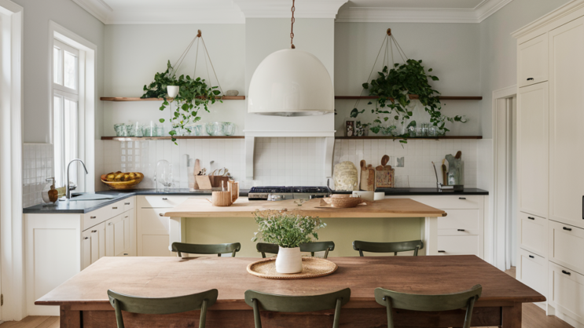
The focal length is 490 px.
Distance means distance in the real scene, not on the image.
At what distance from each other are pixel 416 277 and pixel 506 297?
0.46 metres

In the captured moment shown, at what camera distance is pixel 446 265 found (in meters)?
2.74

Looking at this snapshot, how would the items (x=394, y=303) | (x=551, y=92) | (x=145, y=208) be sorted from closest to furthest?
(x=394, y=303)
(x=551, y=92)
(x=145, y=208)

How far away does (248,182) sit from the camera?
6.02 metres

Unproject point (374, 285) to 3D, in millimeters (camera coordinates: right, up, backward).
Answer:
(400, -588, -2335)

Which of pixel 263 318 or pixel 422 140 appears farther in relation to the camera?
pixel 422 140

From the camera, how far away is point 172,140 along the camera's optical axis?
5.81 m

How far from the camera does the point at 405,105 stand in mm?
5765

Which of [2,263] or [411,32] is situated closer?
[2,263]

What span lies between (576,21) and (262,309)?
3.08 metres

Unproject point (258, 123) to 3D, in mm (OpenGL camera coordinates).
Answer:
(-380, 464, -5596)

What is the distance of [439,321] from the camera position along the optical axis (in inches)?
87.5

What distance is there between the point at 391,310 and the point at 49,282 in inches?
124

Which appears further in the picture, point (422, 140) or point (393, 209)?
point (422, 140)

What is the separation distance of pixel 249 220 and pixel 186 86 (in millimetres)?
2320

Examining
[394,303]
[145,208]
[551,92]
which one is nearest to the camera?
[394,303]

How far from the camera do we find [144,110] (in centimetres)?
606

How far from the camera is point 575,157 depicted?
3.53 m

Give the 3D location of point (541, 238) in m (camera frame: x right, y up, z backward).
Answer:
(2.06, -0.62, -3.99)

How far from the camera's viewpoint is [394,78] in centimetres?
578

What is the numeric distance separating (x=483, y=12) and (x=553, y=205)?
2.94 meters

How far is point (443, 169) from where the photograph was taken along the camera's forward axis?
5.98 m

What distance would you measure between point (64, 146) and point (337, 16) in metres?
3.46
